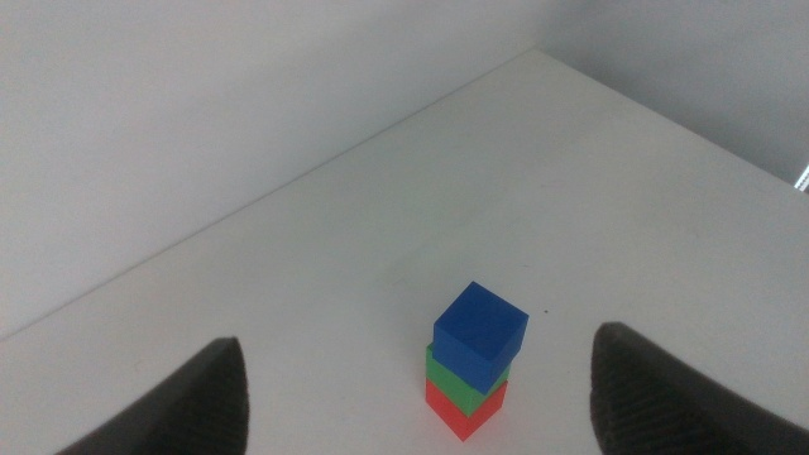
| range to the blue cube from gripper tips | 28.3 cm |
